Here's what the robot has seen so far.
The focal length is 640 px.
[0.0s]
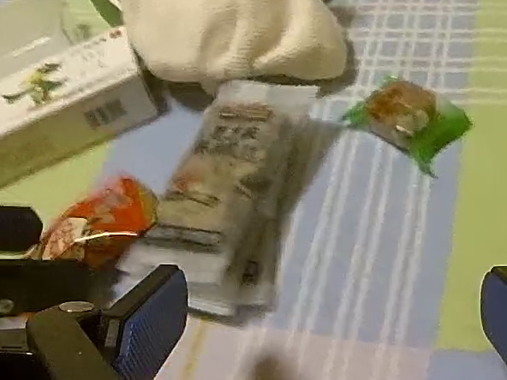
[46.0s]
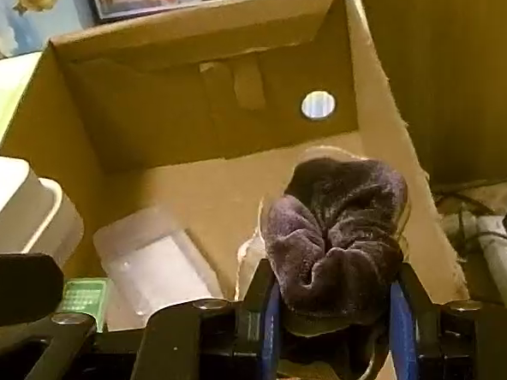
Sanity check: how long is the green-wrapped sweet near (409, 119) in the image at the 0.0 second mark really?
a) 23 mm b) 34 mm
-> b
